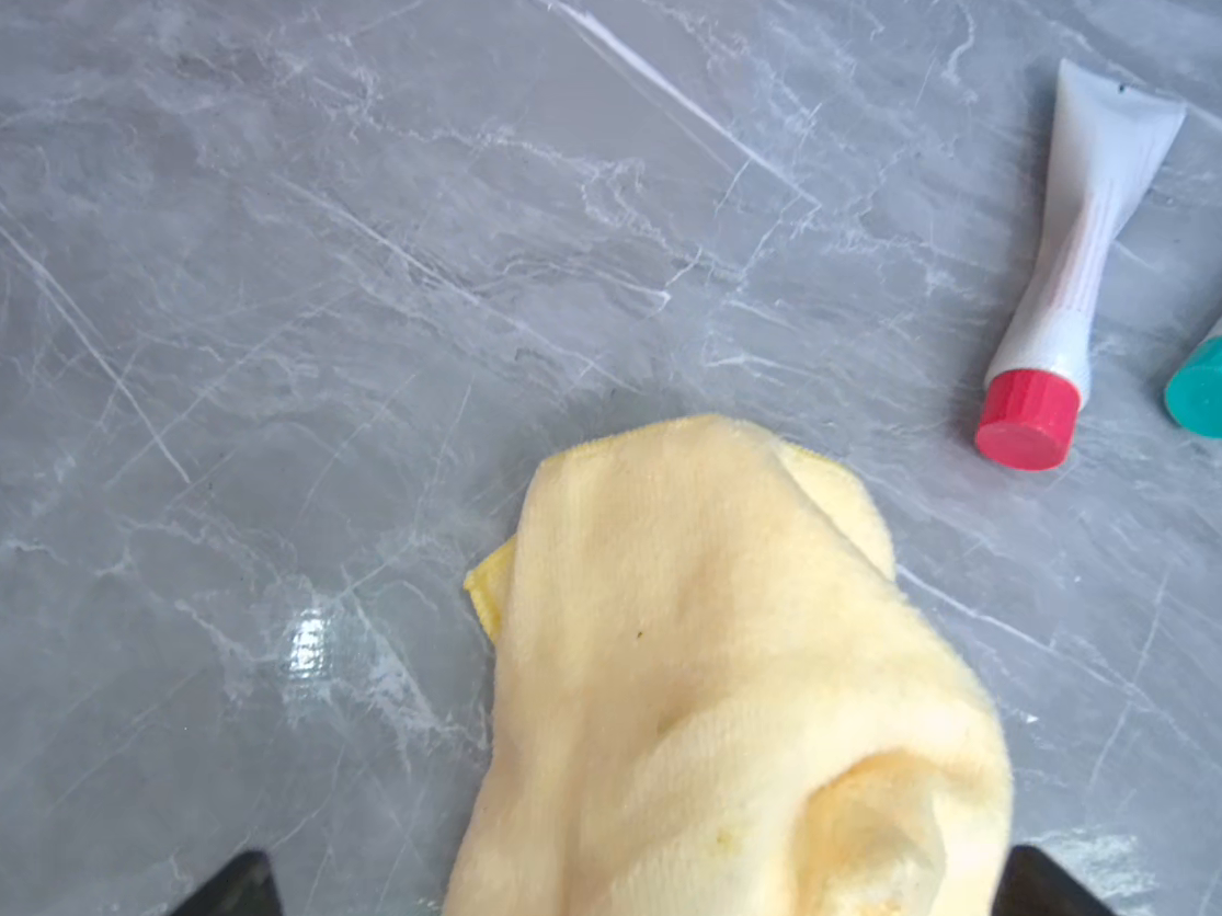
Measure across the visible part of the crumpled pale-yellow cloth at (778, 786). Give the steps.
Physical span ≈ 13.6 cm
Edges: (490, 757), (1011, 810)
Span in the image = √((1011 − 490)² + (810 − 757)²) = 524 px
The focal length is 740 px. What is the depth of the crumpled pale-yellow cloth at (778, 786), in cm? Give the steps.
Distance from the camera = focal length × physical span / span in the image = 740 × 13.6 / 524 = 19.2 cm
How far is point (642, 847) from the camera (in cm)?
17.2
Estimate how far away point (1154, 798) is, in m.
0.228
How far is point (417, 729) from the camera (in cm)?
22.2
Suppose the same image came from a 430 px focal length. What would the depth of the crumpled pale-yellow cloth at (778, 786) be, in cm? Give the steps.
Distance from the camera = focal length × physical span / span in the image = 430 × 13.6 / 524 = 11.2 cm
